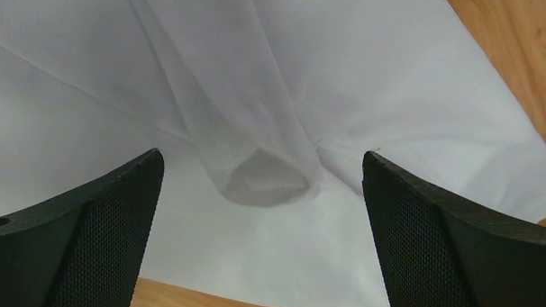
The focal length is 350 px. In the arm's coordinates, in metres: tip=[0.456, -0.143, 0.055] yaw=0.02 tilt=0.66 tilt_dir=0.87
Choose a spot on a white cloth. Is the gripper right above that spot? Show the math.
White cloth: at (264, 39)
Spot straight below the gripper: (229, 130)
Gap right in the image ≈ 0.020 m
Gap up in the image ≈ 0.045 m
Image right, in the arm's axes = (cos(yaw), sin(yaw)) = (cos(0.02), sin(0.02)) = (1.000, 0.020)
Image up, in the arm's axes = (-sin(yaw), cos(yaw)) = (-0.020, 1.000)
Move = gap right × image right + gap up × image up = 0.020 × (1.000, 0.020) + 0.045 × (-0.020, 1.000) = (0.019, 0.045) m
Goal = tip + move = (0.456, -0.143) + (0.019, 0.045) = (0.475, -0.098) m
Distance to move = √(0.019² + 0.045²) = 0.049 m
Lined up (within 0.02 m)? 0.049 ≥ 0.02, so no
